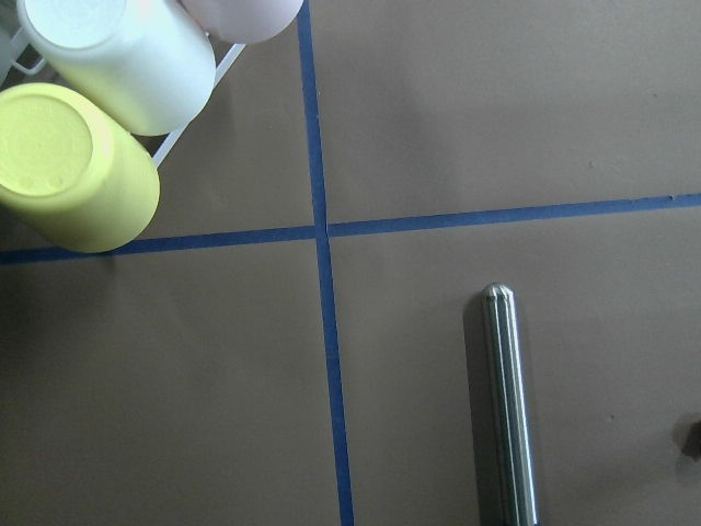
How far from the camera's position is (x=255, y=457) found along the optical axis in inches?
14.76

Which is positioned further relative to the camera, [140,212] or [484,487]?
[484,487]

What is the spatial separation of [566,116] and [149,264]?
1.073 feet

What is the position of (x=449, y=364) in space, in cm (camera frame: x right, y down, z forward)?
(7.3, 7.3, 37.9)

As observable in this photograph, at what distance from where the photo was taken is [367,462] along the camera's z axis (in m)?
0.378

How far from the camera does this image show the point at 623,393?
0.384 meters

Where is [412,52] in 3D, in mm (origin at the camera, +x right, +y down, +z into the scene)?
(45, -158, 375)

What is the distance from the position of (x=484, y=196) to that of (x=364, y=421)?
7.44 inches

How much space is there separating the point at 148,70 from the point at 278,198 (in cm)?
14.7

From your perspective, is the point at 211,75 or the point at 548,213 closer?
the point at 211,75

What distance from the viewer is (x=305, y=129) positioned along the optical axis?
0.373 m

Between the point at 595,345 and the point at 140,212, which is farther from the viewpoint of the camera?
the point at 595,345

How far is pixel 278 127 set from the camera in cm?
37.3

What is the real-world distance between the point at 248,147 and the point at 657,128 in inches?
12.08

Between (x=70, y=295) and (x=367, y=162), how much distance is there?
23.6 centimetres

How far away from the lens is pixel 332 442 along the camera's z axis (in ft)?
1.236

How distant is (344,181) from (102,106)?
0.172 metres

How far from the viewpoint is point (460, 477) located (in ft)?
1.248

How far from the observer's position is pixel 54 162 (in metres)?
0.216

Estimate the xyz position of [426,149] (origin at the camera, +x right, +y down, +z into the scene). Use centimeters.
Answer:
(5.6, -8.6, 37.7)

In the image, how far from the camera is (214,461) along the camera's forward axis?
37.4cm
